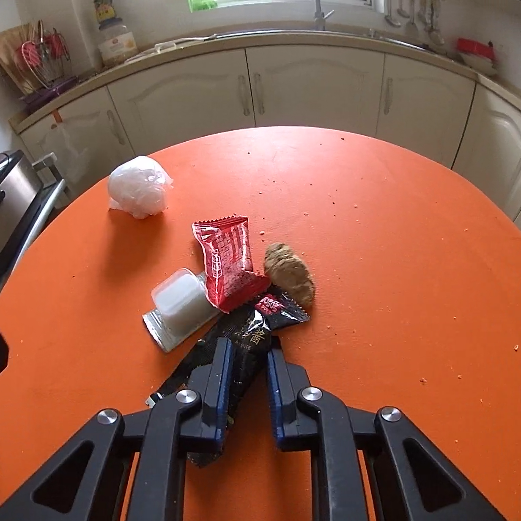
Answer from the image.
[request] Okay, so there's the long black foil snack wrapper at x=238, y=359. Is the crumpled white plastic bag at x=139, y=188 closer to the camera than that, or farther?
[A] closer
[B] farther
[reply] B
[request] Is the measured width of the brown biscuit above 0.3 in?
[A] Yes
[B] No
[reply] A
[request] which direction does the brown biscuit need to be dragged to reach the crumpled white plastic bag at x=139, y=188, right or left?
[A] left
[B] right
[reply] A
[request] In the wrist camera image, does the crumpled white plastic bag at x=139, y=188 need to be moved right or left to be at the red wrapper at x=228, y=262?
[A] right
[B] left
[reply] A
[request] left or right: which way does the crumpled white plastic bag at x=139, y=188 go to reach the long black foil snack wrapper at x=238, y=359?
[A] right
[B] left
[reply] A
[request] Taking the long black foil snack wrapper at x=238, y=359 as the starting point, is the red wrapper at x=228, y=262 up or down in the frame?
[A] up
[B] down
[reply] A
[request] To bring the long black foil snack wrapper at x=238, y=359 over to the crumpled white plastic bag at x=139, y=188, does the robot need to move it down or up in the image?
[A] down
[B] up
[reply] B
